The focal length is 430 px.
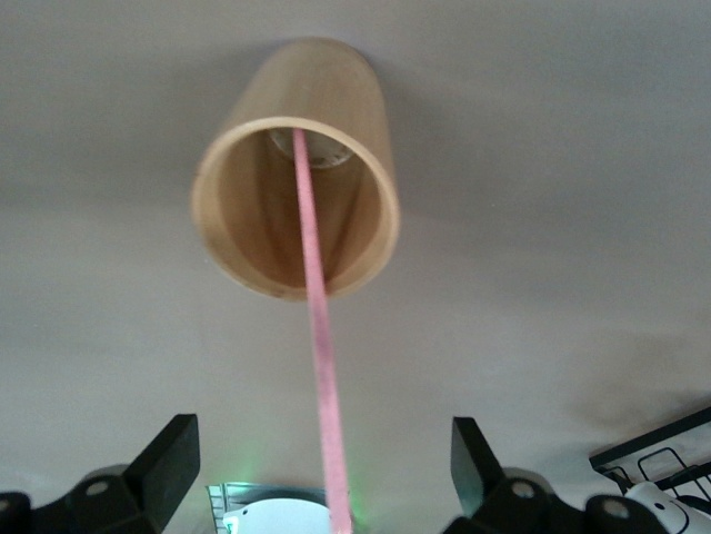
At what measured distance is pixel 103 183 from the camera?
29.3cm

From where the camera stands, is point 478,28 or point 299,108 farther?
point 478,28

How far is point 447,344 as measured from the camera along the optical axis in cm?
40.1

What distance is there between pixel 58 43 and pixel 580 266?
0.381 m

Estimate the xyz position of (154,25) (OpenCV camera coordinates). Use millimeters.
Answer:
(-111, -133, 232)

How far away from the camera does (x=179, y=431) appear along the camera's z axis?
134 mm

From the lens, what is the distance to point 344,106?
0.161 metres

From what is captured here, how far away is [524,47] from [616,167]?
0.108 metres

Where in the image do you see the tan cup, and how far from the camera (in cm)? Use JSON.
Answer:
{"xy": [322, 95], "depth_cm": 16.0}

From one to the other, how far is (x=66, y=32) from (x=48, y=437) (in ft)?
1.558

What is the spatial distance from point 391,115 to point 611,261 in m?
0.215

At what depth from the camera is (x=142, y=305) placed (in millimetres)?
367

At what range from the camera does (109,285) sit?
0.352 meters

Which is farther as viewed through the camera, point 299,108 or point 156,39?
point 156,39

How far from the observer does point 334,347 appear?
40.2 centimetres

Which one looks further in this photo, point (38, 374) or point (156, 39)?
point (38, 374)

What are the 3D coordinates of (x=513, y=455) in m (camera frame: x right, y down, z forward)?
(0.196, 0.235, 0.537)

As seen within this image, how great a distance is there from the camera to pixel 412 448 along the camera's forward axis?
0.523 m

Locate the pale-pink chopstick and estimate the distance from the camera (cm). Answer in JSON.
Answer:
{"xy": [317, 300], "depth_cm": 17.7}
